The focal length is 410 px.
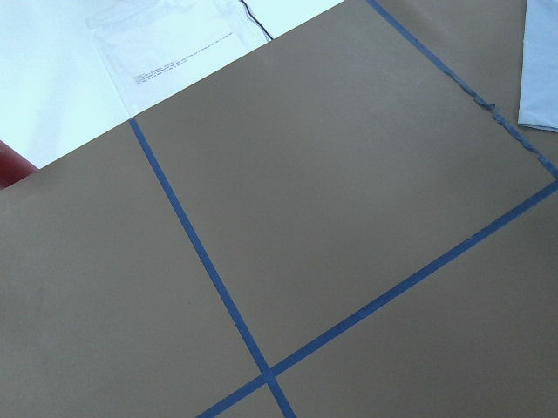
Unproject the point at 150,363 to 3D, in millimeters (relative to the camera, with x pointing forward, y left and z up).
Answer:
(445, 142, -167)

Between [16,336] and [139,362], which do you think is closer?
[139,362]

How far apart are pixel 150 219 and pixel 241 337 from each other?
192mm

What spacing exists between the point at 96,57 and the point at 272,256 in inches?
22.99

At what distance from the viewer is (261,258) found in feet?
1.566

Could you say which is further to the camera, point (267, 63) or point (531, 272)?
point (267, 63)

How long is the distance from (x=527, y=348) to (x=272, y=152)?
0.359 m

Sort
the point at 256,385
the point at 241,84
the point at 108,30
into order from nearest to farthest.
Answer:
the point at 256,385, the point at 241,84, the point at 108,30

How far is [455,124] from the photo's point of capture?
1.690 ft

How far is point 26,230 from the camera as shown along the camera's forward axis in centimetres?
53.1

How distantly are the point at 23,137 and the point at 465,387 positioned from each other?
2.579 feet

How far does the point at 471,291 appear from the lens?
43.3 cm

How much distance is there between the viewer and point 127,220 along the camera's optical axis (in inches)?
20.42

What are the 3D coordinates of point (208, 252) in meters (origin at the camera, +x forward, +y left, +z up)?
(0.488, 0.085, -0.049)

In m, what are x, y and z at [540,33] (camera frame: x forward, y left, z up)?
(0.555, -0.360, 0.246)

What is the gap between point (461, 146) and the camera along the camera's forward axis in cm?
50.2

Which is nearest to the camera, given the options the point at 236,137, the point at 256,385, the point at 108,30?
the point at 256,385

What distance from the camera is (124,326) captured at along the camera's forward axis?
466 millimetres

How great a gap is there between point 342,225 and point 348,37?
0.296m

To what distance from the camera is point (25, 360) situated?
1.522ft

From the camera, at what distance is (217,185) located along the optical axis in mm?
523

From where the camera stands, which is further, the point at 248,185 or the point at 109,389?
the point at 248,185
